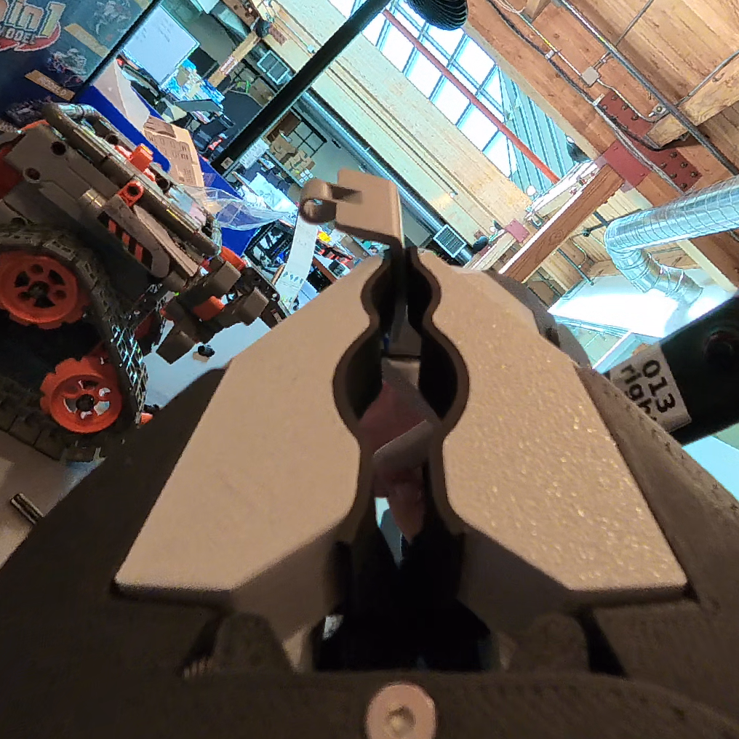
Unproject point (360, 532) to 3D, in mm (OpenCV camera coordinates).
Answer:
(-1, 20, 75)

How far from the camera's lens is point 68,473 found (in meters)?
0.279

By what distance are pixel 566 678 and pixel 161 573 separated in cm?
4.3

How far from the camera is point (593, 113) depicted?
13.100 feet

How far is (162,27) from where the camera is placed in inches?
188.86

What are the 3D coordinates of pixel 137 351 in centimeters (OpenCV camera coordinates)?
(-11.3, -1.1, 29.7)

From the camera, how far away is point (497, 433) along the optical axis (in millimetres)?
83

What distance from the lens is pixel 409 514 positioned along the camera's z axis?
8.38 inches

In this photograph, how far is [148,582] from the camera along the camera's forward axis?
6.8cm

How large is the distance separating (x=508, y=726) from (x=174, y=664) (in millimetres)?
32

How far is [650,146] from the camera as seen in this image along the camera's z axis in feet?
12.647

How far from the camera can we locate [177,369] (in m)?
0.453

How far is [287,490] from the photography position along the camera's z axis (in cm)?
7.7

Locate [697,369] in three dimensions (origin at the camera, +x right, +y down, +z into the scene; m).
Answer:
(0.139, -0.001, 0.240)

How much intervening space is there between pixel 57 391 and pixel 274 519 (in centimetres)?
24.5
